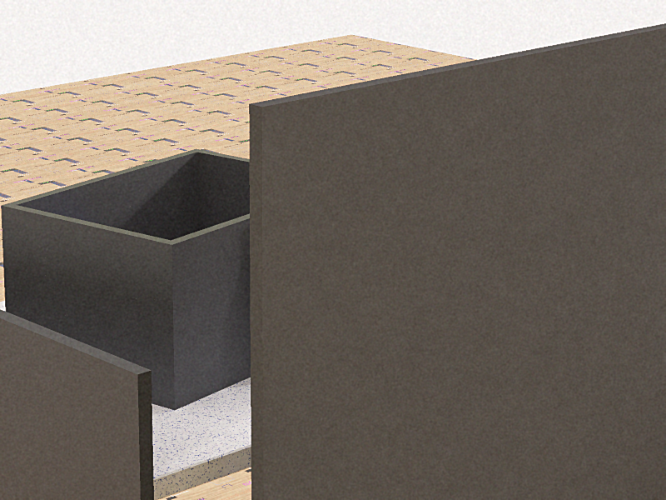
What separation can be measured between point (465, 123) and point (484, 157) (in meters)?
0.06

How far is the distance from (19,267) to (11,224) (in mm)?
58

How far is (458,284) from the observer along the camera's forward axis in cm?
234.7

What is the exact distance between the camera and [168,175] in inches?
115.29

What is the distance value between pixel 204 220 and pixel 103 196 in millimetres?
217

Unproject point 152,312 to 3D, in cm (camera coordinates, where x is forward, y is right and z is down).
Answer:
(255.8, -22.8, 8.0)

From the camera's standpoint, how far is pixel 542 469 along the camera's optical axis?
253.6 centimetres

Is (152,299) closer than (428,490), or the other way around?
(428,490)

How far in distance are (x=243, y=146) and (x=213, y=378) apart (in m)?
4.57

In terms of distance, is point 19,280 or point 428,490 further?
point 19,280

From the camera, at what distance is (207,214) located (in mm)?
2987

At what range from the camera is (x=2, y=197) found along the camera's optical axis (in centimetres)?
647.5

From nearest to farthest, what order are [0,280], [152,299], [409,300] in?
[409,300]
[152,299]
[0,280]

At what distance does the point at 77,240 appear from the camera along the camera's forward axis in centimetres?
261.0

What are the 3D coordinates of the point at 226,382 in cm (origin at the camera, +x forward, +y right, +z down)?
(265.3, -13.9, 17.4)

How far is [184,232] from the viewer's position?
2.98 metres

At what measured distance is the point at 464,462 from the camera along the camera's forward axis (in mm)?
2425

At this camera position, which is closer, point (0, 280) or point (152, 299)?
point (152, 299)

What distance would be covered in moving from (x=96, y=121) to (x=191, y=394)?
502.2 centimetres

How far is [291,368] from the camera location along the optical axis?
2185 mm

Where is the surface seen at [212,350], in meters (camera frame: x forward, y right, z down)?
(2.616, -0.156, 0.130)

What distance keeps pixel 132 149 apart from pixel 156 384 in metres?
4.58

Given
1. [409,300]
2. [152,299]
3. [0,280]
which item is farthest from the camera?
[0,280]
